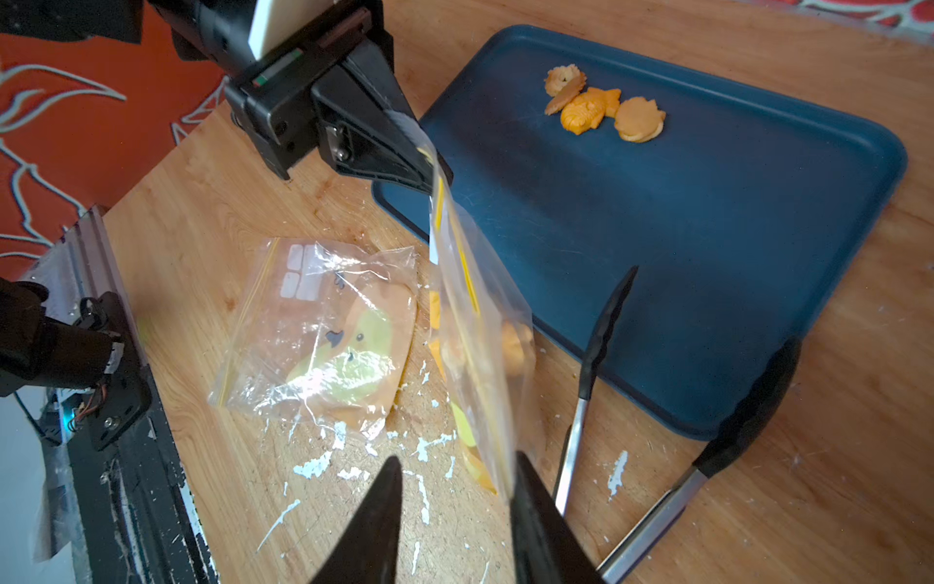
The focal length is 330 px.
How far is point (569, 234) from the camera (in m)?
0.29
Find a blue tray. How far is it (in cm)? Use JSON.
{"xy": [741, 205], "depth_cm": 26.2}
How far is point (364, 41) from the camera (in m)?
0.18
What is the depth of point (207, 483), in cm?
31.0
